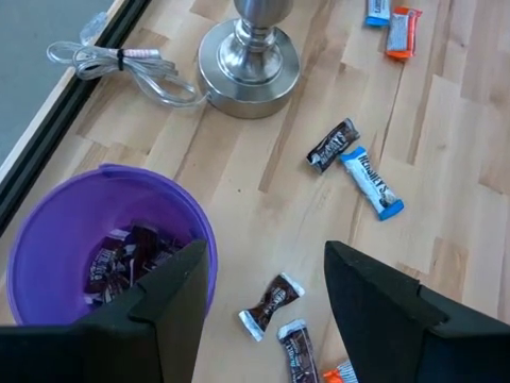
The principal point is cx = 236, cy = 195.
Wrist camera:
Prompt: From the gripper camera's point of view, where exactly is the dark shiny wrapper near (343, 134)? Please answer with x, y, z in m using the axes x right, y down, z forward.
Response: (0.131, -0.074, 0.421)

